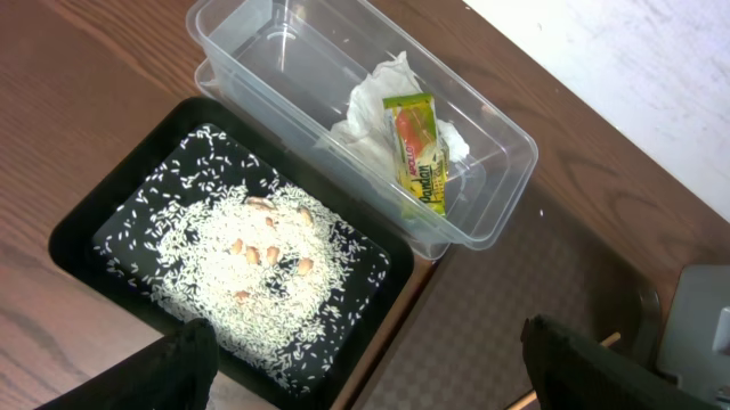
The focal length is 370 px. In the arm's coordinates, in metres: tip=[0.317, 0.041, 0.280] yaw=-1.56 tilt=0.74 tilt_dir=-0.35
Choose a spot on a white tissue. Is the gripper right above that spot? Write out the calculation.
White tissue: pixel (361, 132)
Going straight down, the gripper lands at: (276, 301)
Offset right in the picture ≈ 0.077 m
Offset up in the picture ≈ 0.178 m
Picture right, in the arm's axes = (cos(yaw), sin(yaw)) = (cos(-1.56), sin(-1.56)) = (0.011, -1.000)
Picture up, in the arm's axes = (-sin(yaw), cos(yaw)) = (1.000, 0.011)
Move = offset right × picture right + offset up × picture up = 0.077 × (0.011, -1.000) + 0.178 × (1.000, 0.011) = (0.179, -0.075) m
Target = tip + move = (0.317, 0.041) + (0.179, -0.075) = (0.496, -0.034) m
Distance to move = √(0.179² + (-0.075)²) = 0.194 m
Lined up (within 0.02 m)? 0.194 ≥ 0.02, so no
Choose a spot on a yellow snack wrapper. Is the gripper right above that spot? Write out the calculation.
Yellow snack wrapper: pixel (422, 149)
Going straight down, the gripper lands at: (276, 301)
Offset right in the picture ≈ 0.139 m
Offset up in the picture ≈ 0.158 m
Picture right, in the arm's axes = (cos(yaw), sin(yaw)) = (cos(-1.56), sin(-1.56)) = (0.011, -1.000)
Picture up, in the arm's axes = (-sin(yaw), cos(yaw)) = (1.000, 0.011)
Move = offset right × picture right + offset up × picture up = 0.139 × (0.011, -1.000) + 0.158 × (1.000, 0.011) = (0.160, -0.137) m
Target = tip + move = (0.317, 0.041) + (0.160, -0.137) = (0.477, -0.096) m
Distance to move = √(0.160² + (-0.137)²) = 0.211 m
Lined up (within 0.02 m)? 0.211 ≥ 0.02, so no
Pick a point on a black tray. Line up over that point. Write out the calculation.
Black tray: pixel (95, 220)
Going straight down, the gripper lands at: (276, 301)
Offset right in the picture ≈ -0.164 m
Offset up in the picture ≈ 0.070 m
Picture right, in the arm's axes = (cos(yaw), sin(yaw)) = (cos(-1.56), sin(-1.56)) = (0.011, -1.000)
Picture up, in the arm's axes = (-sin(yaw), cos(yaw)) = (1.000, 0.011)
Move = offset right × picture right + offset up × picture up = -0.164 × (0.011, -1.000) + 0.070 × (1.000, 0.011) = (0.068, 0.165) m
Target = tip + move = (0.317, 0.041) + (0.068, 0.165) = (0.385, 0.206) m
Distance to move = √(0.068² + 0.165²) = 0.178 m
Lined up already (within 0.02 m)? 0.178 ≥ 0.02, so no
